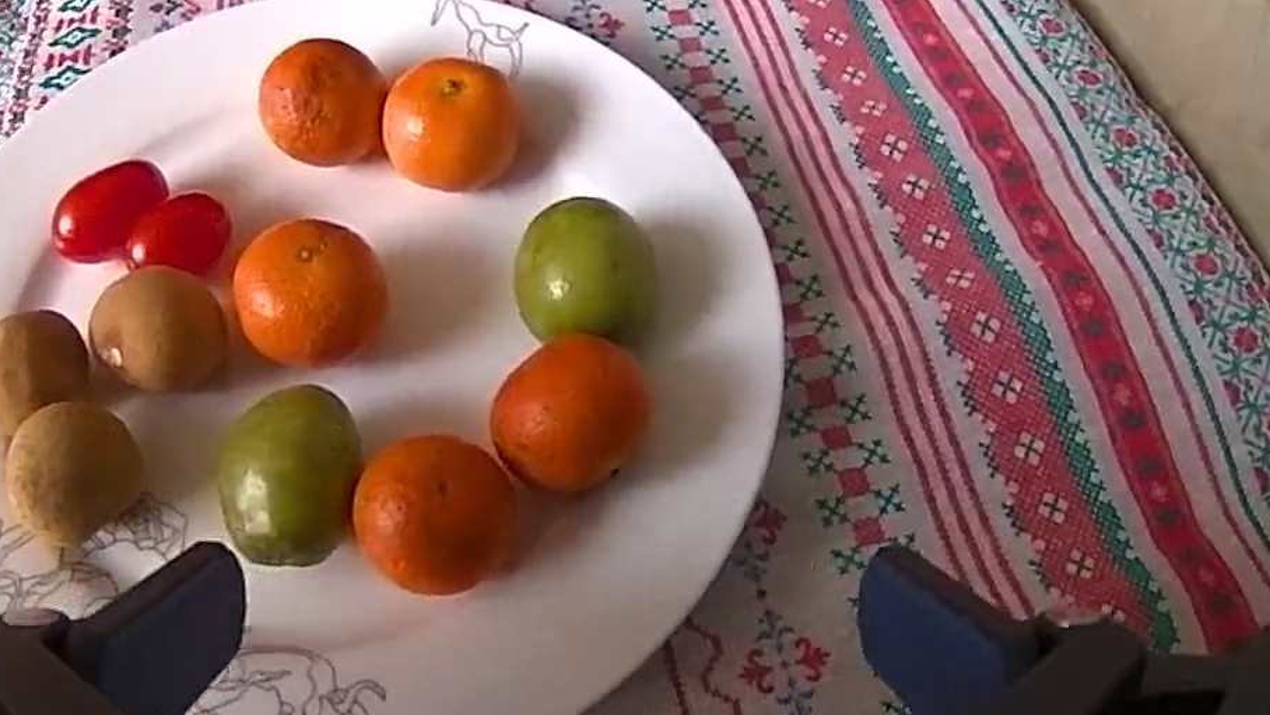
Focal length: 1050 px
Query: Which direction would be a mistaken instruction for sliding from the red tomato near (94, 214) over to the small orange near (452, 114) in this image, left or right?
(A) right
(B) left
Result: B
Query: To slide the red tomato near (94, 214) toward the small orange near (452, 114), which way do I push it, left or right, from the camera's view?
(A) right
(B) left
Result: A
